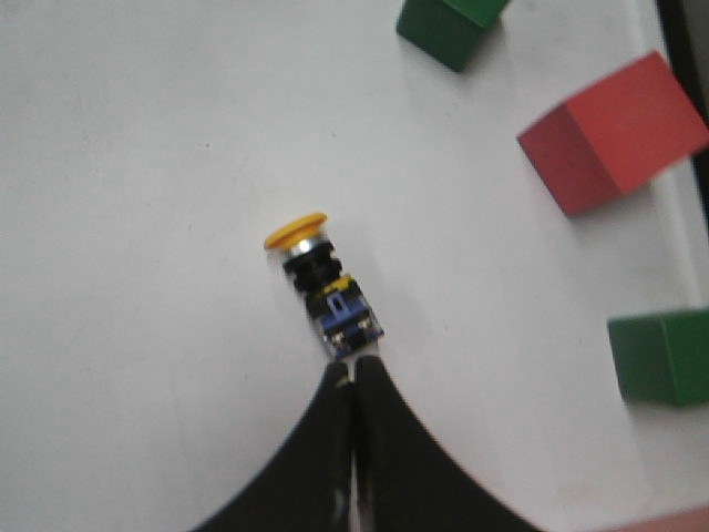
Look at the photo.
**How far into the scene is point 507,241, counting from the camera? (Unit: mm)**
Estimated at 305 mm.

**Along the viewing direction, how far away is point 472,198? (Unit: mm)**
Depth: 305 mm.

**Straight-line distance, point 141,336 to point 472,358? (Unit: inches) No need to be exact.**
7 in or so.

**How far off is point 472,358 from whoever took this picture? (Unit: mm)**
It's roughly 297 mm from the lens.

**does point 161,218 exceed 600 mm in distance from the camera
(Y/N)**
N.

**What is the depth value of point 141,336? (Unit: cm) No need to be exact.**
28 cm.

